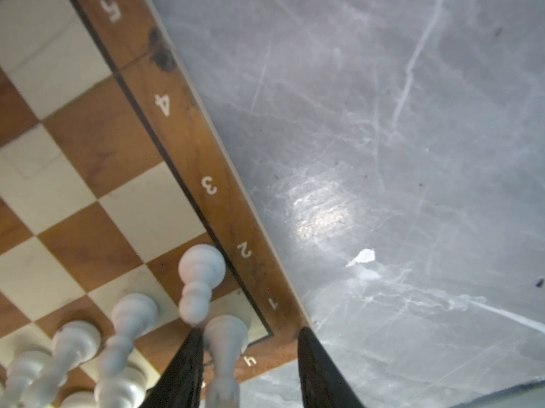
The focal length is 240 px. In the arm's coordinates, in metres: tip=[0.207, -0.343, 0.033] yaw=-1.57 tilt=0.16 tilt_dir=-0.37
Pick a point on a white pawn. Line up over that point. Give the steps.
White pawn: pixel (202, 267)
Spot straight below the gripper: (249, 343)
Error right in the picture ≈ -0.016 m
Error up in the picture ≈ 0.036 m
Picture right, in the arm's axes = (cos(yaw), sin(yaw)) = (cos(-1.57), sin(-1.57)) = (0.001, -1.000)
Picture up, in the arm's axes = (-sin(yaw), cos(yaw)) = (1.000, 0.001)
Move = error right · picture right + error up · picture up = -0.016 · (0.001, -1.000) + 0.036 · (1.000, 0.001) = (0.036, 0.016) m
Goal = tip + move = (0.207, -0.343) + (0.036, 0.016) = (0.243, -0.327) m
Distance to move = √(0.036² + 0.016²) = 0.039 m
Already lined up (within 0.02 m)? 0.039 ≥ 0.02, so no
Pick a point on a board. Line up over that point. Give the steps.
Board: pixel (80, 178)
Spot straight below the gripper: (249, 343)
Error right in the picture ≈ -0.053 m
Error up in the picture ≈ 0.062 m
Picture right, in the arm's axes = (cos(yaw), sin(yaw)) = (cos(-1.57), sin(-1.57)) = (0.001, -1.000)
Picture up, in the arm's axes = (-sin(yaw), cos(yaw)) = (1.000, 0.001)
Move = error right · picture right + error up · picture up = -0.053 · (0.001, -1.000) + 0.062 · (1.000, 0.001) = (0.062, 0.053) m
Goal = tip + move = (0.207, -0.343) + (0.062, 0.053) = (0.269, -0.290) m
Distance to move = √(0.062² + 0.053²) = 0.082 m
Already lined up (within 0.02 m)? 0.082 ≥ 0.02, so no
